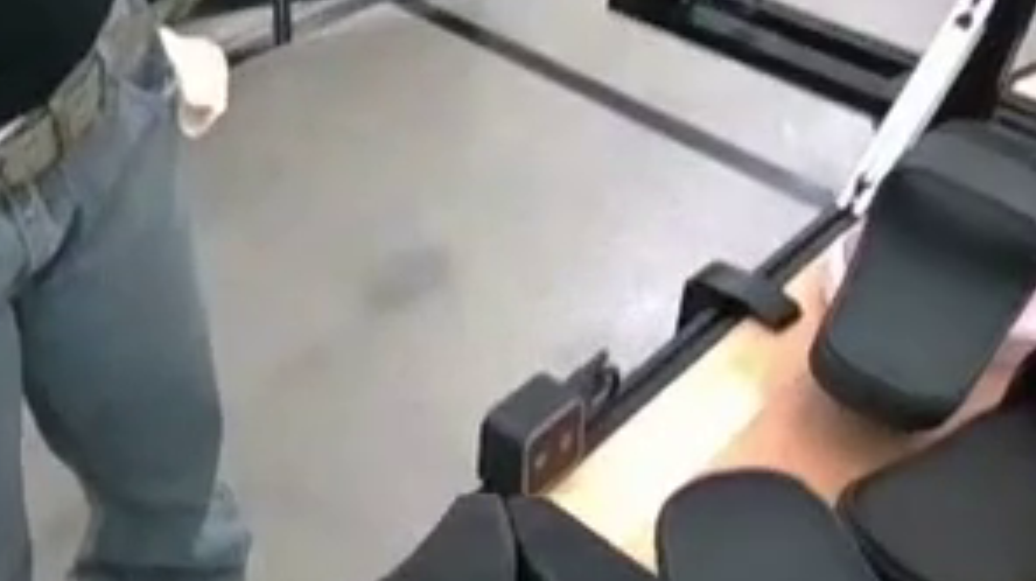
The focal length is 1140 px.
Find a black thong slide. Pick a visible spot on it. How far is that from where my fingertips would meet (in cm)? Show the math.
Where the fingertips would meet: at (500, 538), depth ~ 10.9 cm
Black thong slide: at (957, 250), depth ~ 58.5 cm
Forward = object depth - fingertip depth = 58.5 - 10.9 = 47.6 cm
Right of the fingertips ~ 28.4 cm
Down from the fingertips ~ -6.8 cm
Total distance = sqrt(forward**2 + right**2 + down**2) = sqrt(47.6**2 + 28.4**2 + (-6.8)**2) = 55.8 cm
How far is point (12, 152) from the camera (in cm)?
69.6
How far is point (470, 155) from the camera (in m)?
2.12
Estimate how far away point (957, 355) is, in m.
0.54
